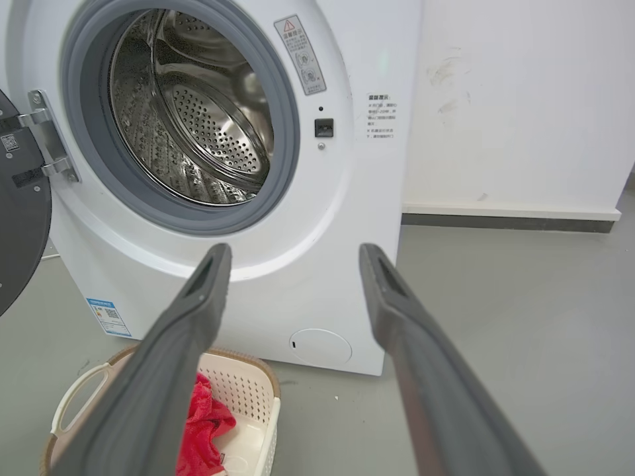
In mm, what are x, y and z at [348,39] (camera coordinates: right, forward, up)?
(30, 324, 196)

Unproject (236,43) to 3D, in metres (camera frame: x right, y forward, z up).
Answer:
(-0.090, 0.353, 0.216)

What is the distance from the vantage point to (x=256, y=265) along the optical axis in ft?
1.737

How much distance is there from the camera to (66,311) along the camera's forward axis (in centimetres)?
82.9

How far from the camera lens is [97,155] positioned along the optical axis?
47.1cm

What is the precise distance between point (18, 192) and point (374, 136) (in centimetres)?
49.5

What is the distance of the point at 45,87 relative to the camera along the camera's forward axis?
1.376 feet

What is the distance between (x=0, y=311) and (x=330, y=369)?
0.578 metres

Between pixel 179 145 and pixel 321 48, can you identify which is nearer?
pixel 321 48

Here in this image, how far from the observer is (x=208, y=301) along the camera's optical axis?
0.284ft

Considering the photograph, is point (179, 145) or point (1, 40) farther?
point (179, 145)

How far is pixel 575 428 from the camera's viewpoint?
574 millimetres

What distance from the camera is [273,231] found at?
0.493 meters

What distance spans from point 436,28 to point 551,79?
0.316 m

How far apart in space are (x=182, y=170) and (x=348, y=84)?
56.3 centimetres

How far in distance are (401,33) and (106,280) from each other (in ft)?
2.071

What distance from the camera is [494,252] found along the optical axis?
0.985 meters

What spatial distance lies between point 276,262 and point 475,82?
2.419 feet

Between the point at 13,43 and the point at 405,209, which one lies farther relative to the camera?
the point at 405,209

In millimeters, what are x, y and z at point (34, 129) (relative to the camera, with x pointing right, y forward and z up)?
(-416, 435, 160)

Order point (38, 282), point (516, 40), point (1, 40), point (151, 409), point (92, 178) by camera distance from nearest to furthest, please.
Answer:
point (151, 409)
point (1, 40)
point (92, 178)
point (516, 40)
point (38, 282)

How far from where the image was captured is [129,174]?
519 millimetres

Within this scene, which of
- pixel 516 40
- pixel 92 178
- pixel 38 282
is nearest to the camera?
pixel 92 178
